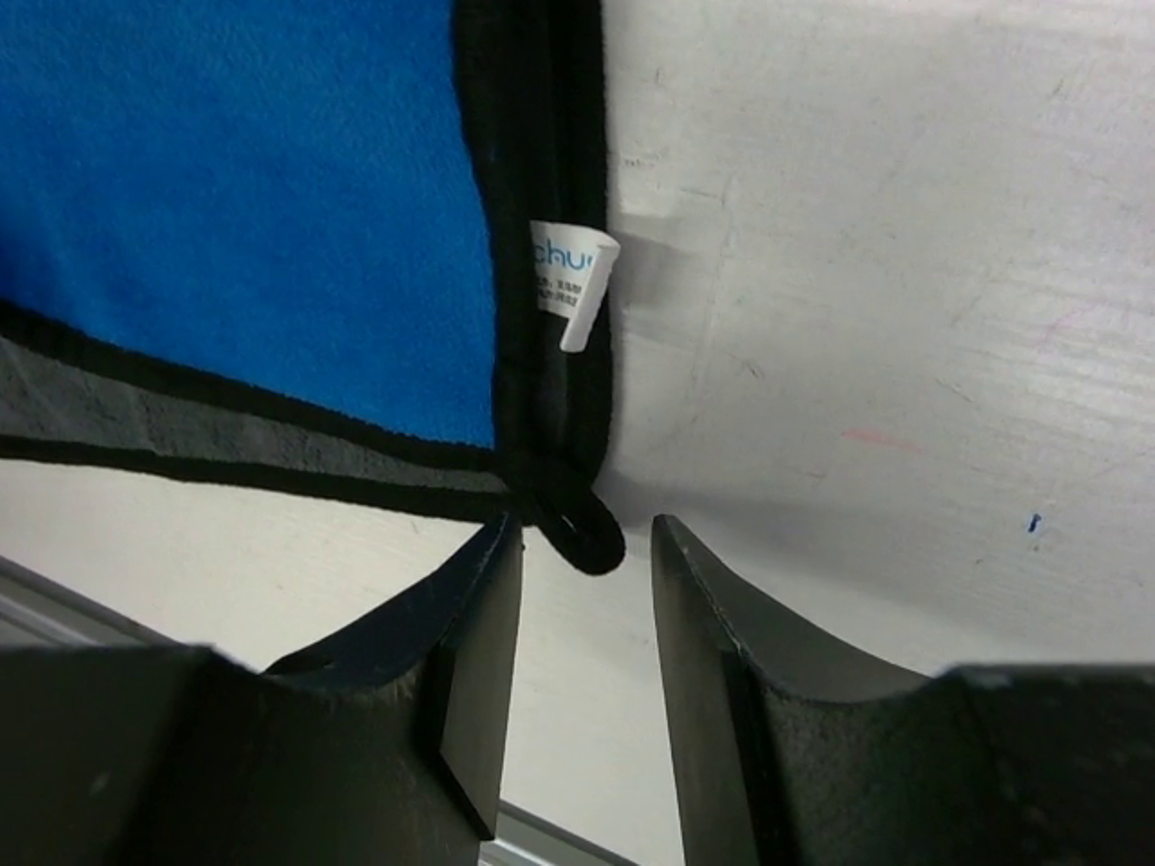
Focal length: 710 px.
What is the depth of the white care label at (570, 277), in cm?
14.5
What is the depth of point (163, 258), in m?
0.177
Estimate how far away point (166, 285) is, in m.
0.182
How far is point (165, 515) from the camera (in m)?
0.251
